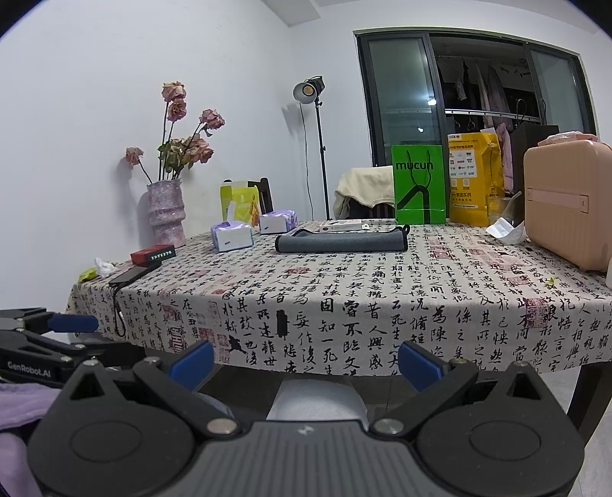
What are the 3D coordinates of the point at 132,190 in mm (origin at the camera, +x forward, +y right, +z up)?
(821, -609, 292)

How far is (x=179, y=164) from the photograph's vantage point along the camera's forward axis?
2.723ft

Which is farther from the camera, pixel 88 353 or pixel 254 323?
pixel 254 323

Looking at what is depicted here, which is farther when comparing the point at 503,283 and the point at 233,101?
the point at 233,101

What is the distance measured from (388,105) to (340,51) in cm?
65.3

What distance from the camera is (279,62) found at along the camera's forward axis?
1.799 meters

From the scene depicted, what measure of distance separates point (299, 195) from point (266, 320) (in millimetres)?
1880

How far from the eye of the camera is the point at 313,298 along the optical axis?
1.245ft

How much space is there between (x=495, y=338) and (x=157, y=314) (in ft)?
1.860

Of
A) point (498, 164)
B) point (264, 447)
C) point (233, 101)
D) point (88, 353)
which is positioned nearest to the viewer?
point (264, 447)

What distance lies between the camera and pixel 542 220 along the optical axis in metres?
0.453

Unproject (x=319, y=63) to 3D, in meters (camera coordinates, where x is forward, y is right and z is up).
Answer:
(1.956, 0.093, 1.817)

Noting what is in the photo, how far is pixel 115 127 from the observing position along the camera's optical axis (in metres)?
0.702

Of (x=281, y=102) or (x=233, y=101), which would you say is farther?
(x=281, y=102)

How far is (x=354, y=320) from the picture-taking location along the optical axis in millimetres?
362

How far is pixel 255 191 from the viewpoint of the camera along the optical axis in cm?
107.0

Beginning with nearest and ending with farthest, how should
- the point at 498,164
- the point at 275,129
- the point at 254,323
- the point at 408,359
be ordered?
1. the point at 408,359
2. the point at 254,323
3. the point at 498,164
4. the point at 275,129

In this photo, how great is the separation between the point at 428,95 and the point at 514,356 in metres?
2.450

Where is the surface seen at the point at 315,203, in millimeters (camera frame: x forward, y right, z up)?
(2181, 55, 556)

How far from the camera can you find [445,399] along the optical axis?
0.064 metres

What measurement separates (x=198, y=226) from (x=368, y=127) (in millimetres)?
1714

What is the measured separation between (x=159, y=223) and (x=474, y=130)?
3258mm

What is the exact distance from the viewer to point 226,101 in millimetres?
1277
